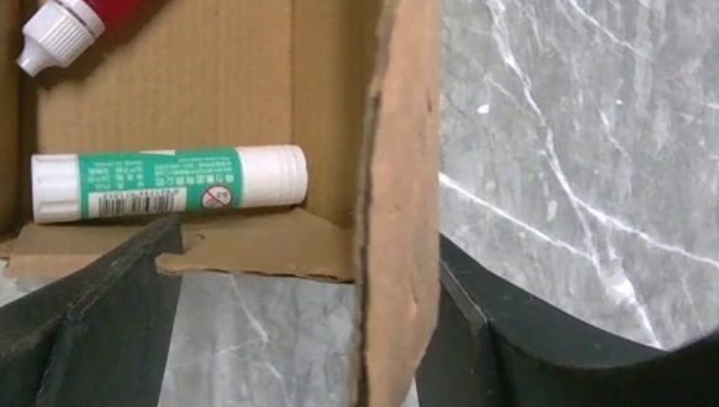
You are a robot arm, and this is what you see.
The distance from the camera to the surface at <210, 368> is 215 mm.
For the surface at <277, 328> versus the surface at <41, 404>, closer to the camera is the surface at <41, 404>.
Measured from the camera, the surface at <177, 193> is 185 mm away.
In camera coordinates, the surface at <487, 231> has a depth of 264 mm.
